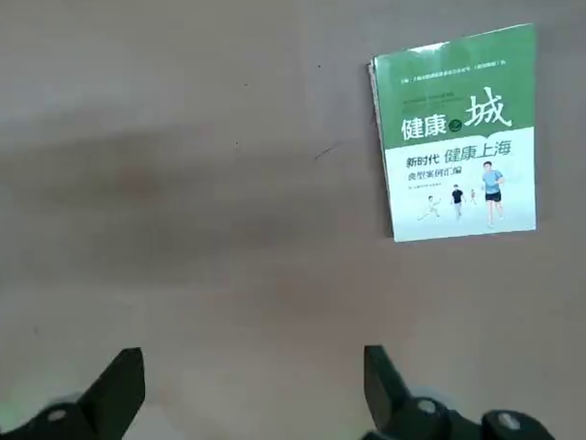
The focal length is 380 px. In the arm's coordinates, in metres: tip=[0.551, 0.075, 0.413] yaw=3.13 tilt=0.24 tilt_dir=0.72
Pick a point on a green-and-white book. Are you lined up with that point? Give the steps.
Green-and-white book: pixel (455, 131)
Spot straight below the gripper: (323, 179)
Error right in the picture: about 0.161 m
Error up in the picture: about 0.070 m
Picture right, in the arm's axes = (cos(yaw), sin(yaw)) = (cos(3.13), sin(3.13)) = (-1.000, 0.012)
Picture up, in the arm's axes = (-sin(yaw), cos(yaw)) = (-0.012, -1.000)
Move = error right * picture right + error up * picture up = 0.161 * (-1.000, 0.012) + 0.070 * (-0.012, -1.000) = (-0.162, -0.068) m
Goal = tip + move = (0.551, 0.075) + (-0.162, -0.068) = (0.389, 0.007) m
Length of the move = sqrt((-0.162)^2 + (-0.068)^2) = 0.176 m
Lined up (within 0.02 m)? 0.176 >= 0.02, so no
